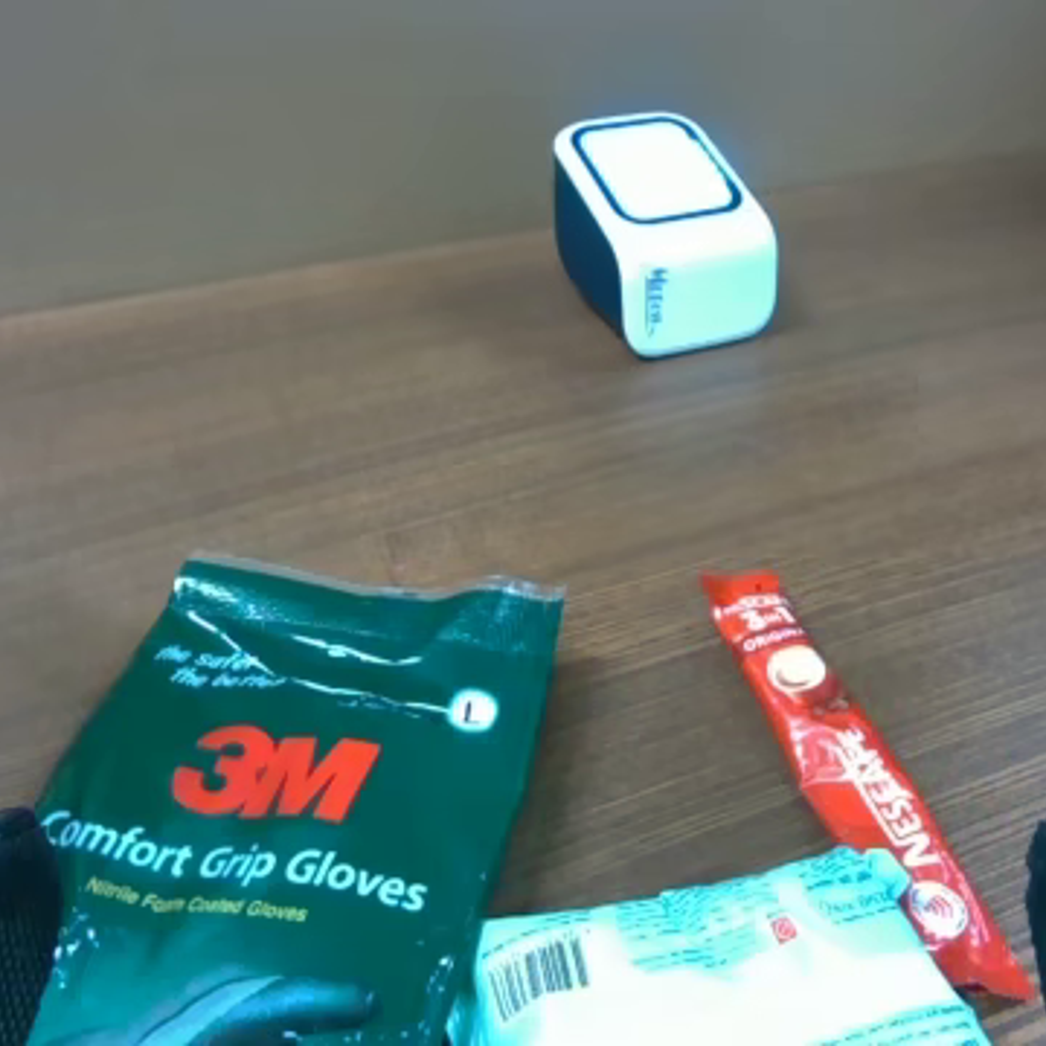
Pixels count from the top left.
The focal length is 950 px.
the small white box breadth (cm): 11
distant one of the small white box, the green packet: small white box
